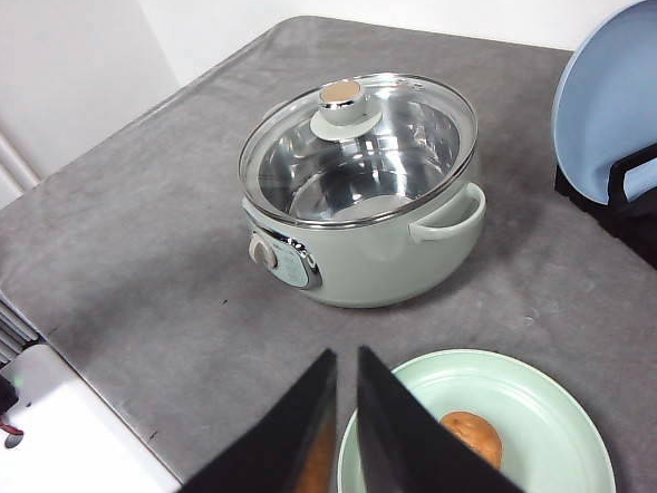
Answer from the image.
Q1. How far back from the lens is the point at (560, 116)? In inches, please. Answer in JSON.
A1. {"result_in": 18.7}

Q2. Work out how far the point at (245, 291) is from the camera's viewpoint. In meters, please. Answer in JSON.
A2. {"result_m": 0.585}

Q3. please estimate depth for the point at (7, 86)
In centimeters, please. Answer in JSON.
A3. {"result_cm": 136.7}

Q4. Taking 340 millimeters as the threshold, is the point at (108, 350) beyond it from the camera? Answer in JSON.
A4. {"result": true}

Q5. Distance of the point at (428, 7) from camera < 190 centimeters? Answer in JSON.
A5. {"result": true}

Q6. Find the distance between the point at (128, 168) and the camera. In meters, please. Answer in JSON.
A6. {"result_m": 0.831}

